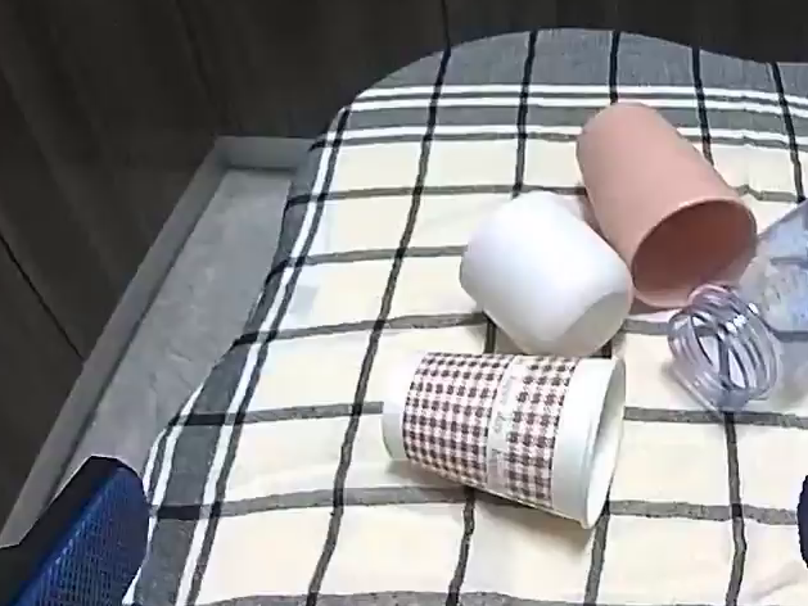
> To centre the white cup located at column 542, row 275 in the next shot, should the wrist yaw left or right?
Right
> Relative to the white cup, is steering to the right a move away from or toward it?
Toward
